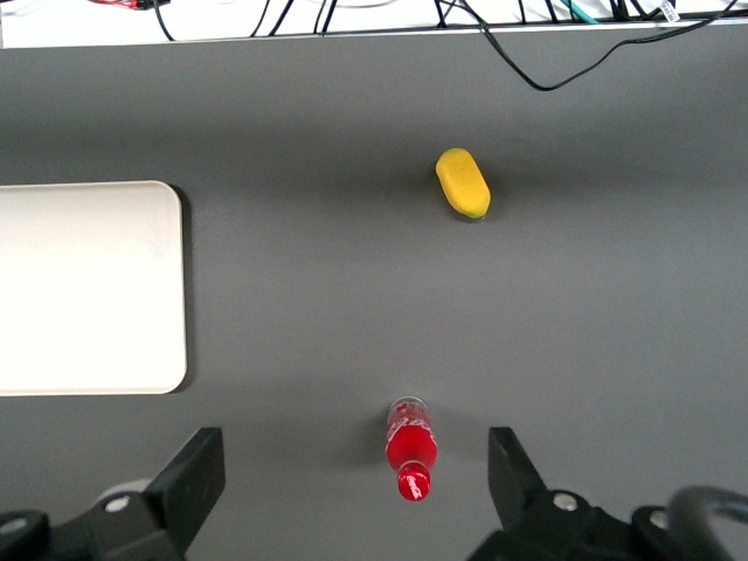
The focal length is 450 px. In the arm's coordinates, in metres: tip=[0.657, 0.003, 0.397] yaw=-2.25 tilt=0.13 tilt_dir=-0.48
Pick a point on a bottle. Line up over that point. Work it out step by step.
Bottle: at (411, 449)
Going straight down, the gripper lands at: (382, 323)
Error right in the picture ≈ 0.030 m
Error up in the picture ≈ -0.103 m
Picture right, in the arm's axes = (cos(yaw), sin(yaw)) = (cos(-2.25), sin(-2.25)) = (-0.628, -0.778)
Picture up, in the arm's axes = (-sin(yaw), cos(yaw)) = (0.778, -0.628)
Move = error right × picture right + error up × picture up = 0.030 × (-0.628, -0.778) + (-0.103) × (0.778, -0.628) = (-0.099, 0.041) m
New position = tip + move = (0.657, 0.003) + (-0.099, 0.041) = (0.558, 0.044) m
Length of the move = √((-0.099)² + 0.041²) = 0.107 m
Lined up already (within 0.02 m)? 0.107 ≥ 0.02, so no
